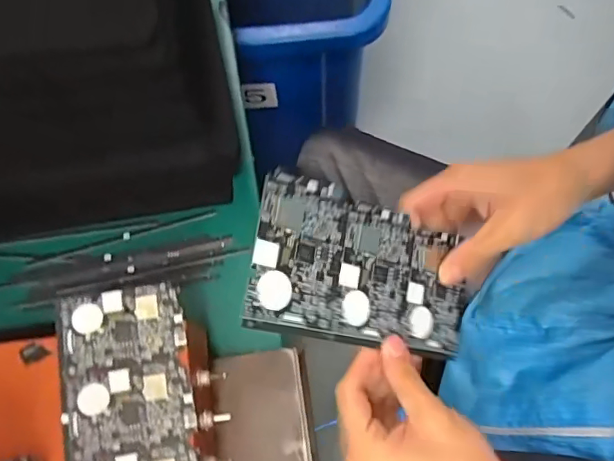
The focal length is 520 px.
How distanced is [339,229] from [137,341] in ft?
0.564

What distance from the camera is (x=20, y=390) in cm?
36.5

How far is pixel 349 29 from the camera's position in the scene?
65.9cm

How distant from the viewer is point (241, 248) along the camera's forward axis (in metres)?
0.468

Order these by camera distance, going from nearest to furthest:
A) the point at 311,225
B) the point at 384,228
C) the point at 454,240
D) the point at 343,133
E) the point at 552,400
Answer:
the point at 311,225 < the point at 384,228 < the point at 454,240 < the point at 552,400 < the point at 343,133

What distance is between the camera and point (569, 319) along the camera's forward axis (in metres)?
0.405

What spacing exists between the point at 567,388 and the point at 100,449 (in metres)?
0.351

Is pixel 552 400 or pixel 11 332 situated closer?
pixel 552 400

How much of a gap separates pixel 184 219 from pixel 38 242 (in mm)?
128

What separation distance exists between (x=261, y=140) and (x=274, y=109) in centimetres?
7.4

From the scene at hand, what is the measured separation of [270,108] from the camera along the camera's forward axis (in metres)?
0.847

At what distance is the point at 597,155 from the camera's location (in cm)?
33.5

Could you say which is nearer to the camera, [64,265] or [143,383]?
[143,383]

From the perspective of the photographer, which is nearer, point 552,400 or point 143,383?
point 143,383

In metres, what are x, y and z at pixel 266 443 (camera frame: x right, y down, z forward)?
(-0.030, 0.169, 0.404)

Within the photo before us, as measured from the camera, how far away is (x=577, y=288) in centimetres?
40.6

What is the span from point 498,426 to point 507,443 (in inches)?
0.70

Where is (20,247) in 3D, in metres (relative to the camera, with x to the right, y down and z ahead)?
(-0.249, 0.017, 0.486)

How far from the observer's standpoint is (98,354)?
1.205ft

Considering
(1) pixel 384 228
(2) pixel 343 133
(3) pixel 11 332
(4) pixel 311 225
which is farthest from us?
(2) pixel 343 133

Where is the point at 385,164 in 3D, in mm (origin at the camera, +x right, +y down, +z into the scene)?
(103, -84, 661)

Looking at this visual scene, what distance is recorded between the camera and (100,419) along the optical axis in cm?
35.3

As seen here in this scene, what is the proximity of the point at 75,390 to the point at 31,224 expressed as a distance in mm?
181
